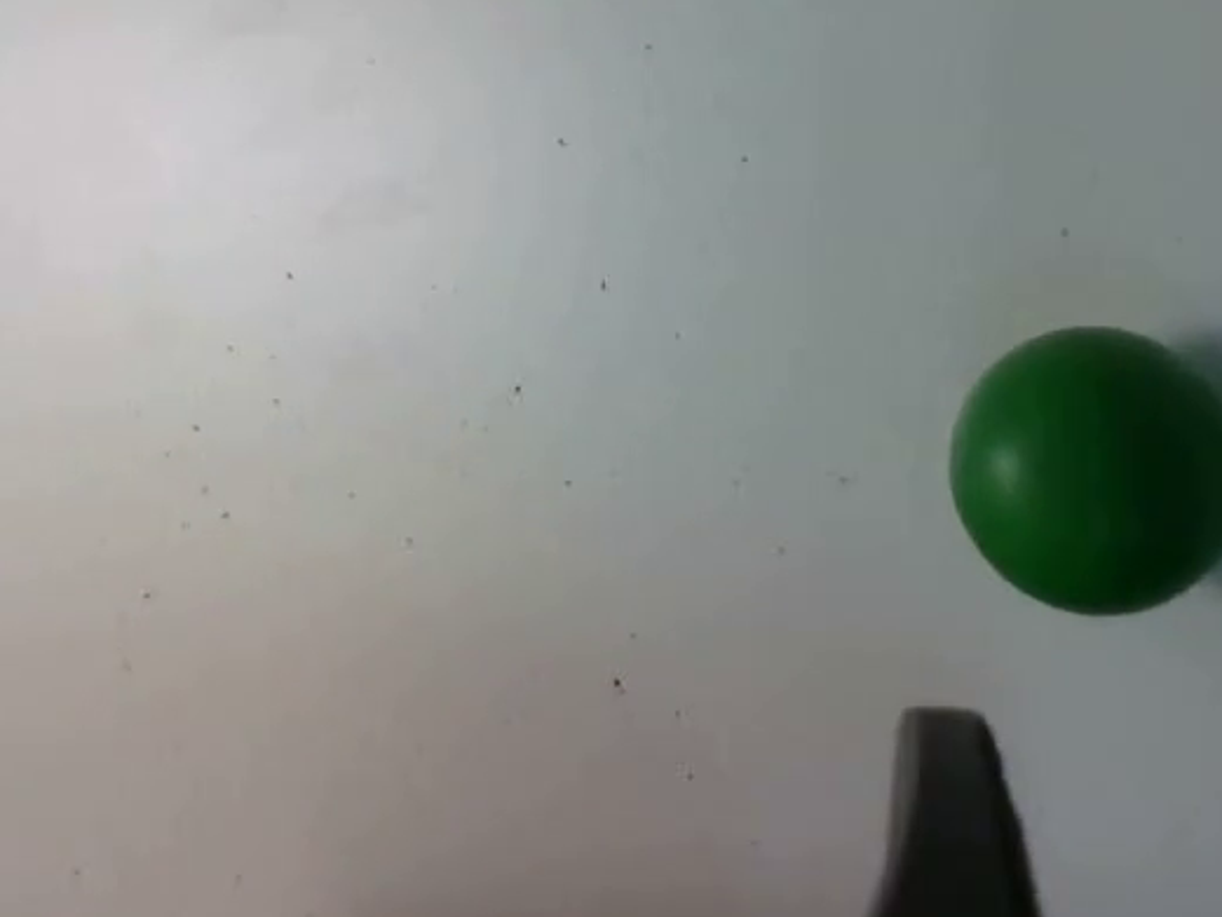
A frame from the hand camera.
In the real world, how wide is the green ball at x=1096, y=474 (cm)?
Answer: ~4.2 centimetres
